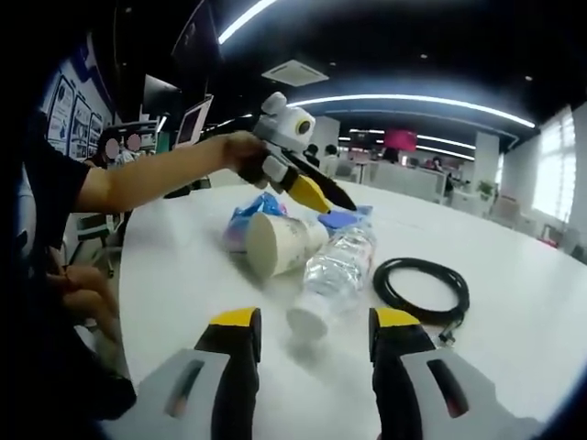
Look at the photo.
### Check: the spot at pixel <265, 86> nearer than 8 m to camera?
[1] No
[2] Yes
2

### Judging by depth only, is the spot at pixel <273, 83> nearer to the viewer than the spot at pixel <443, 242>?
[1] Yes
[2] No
2

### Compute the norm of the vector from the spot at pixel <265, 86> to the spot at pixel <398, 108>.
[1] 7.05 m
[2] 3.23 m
2

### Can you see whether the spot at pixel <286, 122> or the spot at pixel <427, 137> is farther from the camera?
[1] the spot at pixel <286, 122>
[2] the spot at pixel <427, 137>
2

